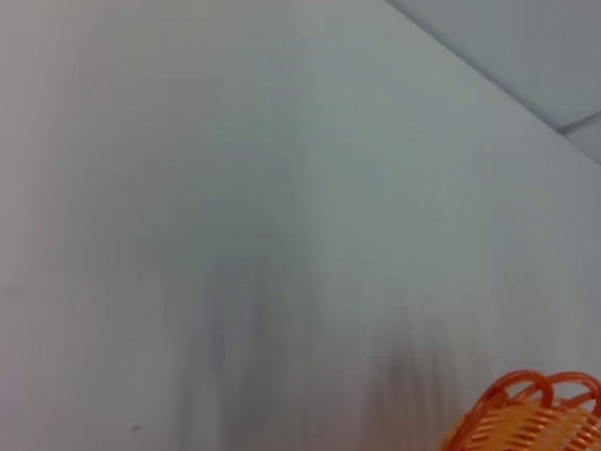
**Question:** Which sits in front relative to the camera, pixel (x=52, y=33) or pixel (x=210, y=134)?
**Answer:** pixel (x=52, y=33)

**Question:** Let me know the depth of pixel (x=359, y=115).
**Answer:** ~30.8 cm

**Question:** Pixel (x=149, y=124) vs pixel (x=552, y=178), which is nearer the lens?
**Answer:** pixel (x=149, y=124)

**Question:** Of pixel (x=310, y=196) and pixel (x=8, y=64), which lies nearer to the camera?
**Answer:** pixel (x=8, y=64)

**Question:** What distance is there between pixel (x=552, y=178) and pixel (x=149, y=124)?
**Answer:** ~33.2 cm

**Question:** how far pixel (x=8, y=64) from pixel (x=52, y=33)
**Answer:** ~2.1 cm

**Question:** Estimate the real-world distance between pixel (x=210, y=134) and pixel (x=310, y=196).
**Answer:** ~5.2 cm

